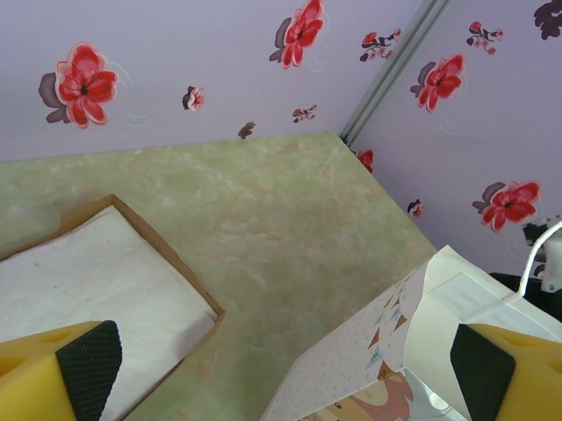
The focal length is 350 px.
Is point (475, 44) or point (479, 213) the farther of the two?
point (479, 213)

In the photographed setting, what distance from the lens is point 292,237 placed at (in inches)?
22.35

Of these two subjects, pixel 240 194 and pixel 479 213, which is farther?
pixel 479 213

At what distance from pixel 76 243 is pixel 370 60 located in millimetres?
629

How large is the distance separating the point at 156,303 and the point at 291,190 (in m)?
0.33

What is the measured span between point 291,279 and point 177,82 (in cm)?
33.7

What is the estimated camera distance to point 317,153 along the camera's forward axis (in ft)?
2.47

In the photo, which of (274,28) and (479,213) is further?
(479,213)

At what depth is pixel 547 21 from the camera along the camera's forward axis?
0.55 metres

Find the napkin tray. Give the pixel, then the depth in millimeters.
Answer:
(97, 281), 375 millimeters

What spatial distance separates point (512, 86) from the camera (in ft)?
1.99

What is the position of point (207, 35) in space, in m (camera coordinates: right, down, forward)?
(-0.102, -0.243, 0.476)

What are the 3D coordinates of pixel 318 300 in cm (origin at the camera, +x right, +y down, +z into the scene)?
(5.5, 13.2, 50.6)

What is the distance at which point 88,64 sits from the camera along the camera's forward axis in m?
0.42

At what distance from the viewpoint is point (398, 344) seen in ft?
0.61

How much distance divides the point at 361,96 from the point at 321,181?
25.0cm

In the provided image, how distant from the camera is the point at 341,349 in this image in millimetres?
292

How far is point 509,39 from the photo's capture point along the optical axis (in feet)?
1.95
